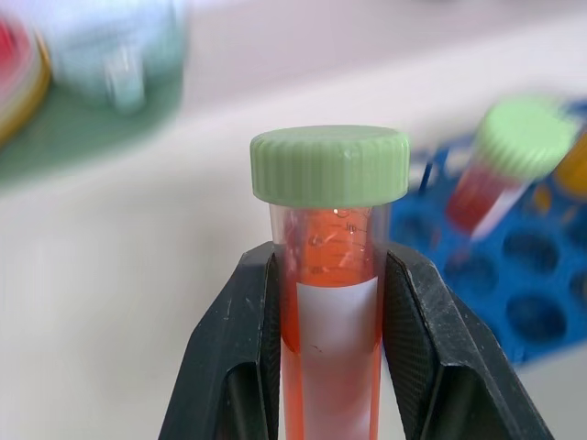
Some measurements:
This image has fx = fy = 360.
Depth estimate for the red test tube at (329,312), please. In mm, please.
78mm

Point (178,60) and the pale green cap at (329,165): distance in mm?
349mm

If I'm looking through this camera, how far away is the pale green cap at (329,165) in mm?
67mm

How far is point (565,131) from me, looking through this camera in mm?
140mm

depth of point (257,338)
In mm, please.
62mm

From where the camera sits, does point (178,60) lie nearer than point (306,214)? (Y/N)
N

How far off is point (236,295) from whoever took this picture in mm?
72mm

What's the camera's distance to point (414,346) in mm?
66mm

